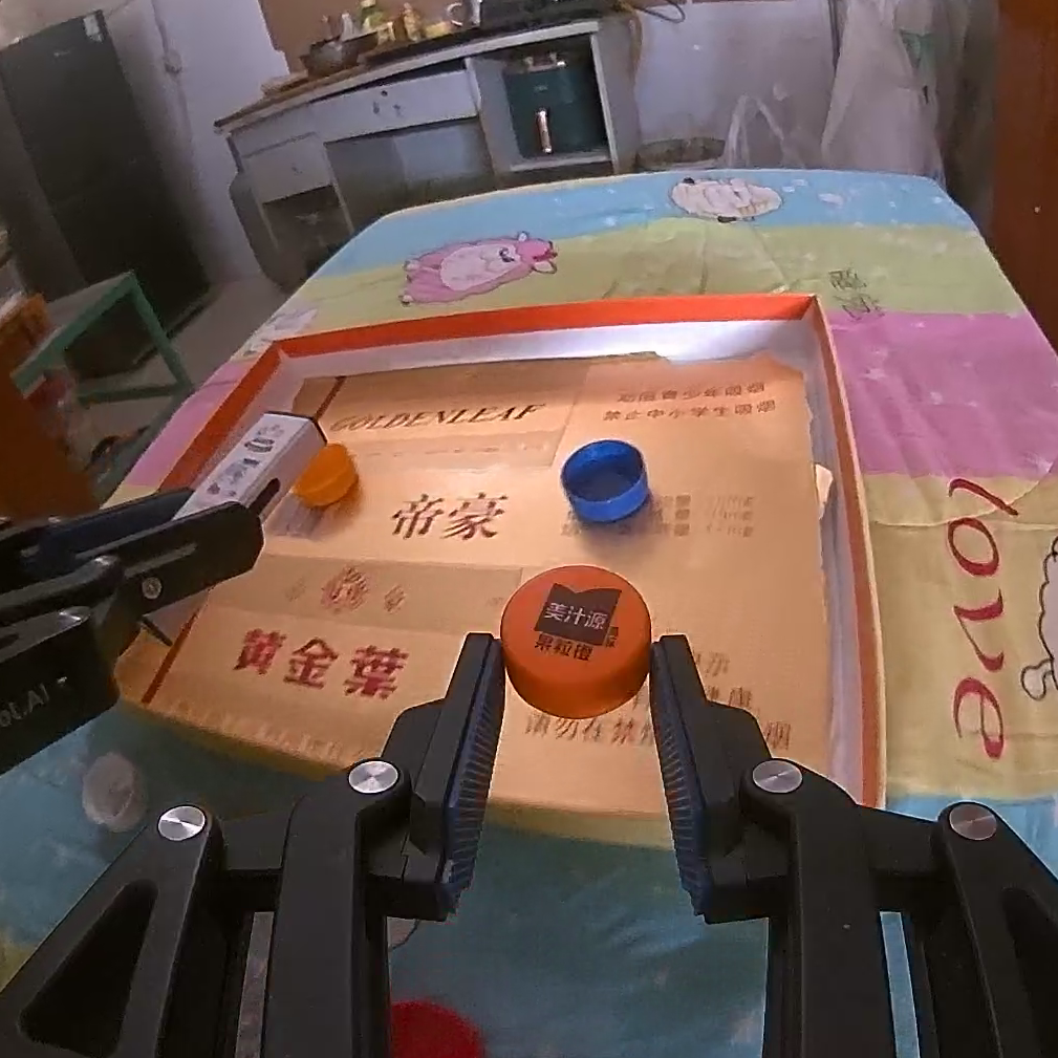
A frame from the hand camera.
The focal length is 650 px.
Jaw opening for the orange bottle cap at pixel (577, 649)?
About 28 mm.
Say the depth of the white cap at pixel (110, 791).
About 174 mm.
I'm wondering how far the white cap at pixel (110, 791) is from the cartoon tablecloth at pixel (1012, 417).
About 401 mm.
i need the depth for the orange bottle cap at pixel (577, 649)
About 118 mm.
